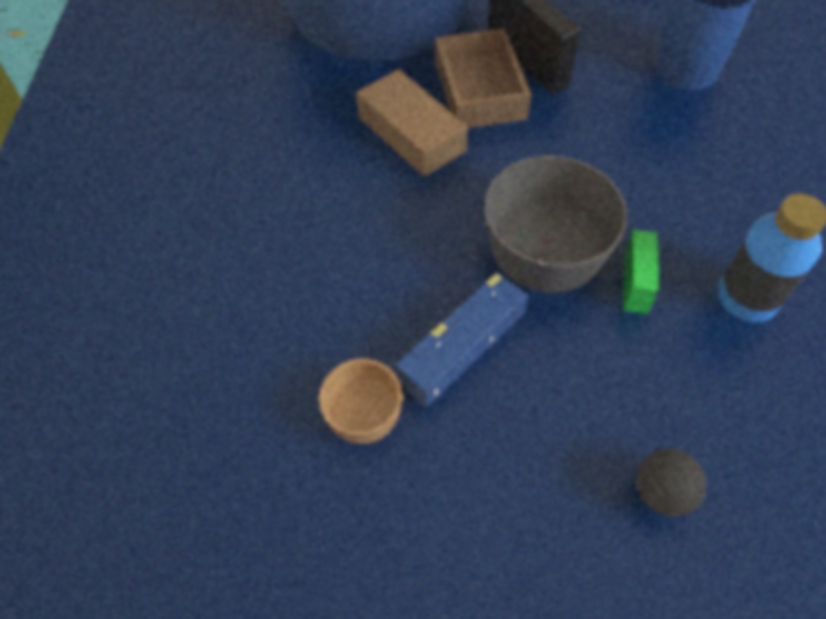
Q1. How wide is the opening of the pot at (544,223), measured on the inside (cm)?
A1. 10.6 cm.

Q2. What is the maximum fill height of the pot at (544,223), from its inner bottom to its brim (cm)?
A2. 4.6 cm.

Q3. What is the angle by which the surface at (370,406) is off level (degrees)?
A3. 0 deg.

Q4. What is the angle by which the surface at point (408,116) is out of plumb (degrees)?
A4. 89 deg.

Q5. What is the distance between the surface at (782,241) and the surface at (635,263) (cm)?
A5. 10.3 cm.

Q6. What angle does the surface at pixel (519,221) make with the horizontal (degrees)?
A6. 1 deg.

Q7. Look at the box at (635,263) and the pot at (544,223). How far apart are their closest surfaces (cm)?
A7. 1.1 cm.

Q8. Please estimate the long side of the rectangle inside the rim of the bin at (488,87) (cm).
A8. 8.7 cm.

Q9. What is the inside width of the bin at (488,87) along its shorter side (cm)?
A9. 5.9 cm.

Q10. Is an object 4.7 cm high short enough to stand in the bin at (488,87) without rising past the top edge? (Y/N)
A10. N.

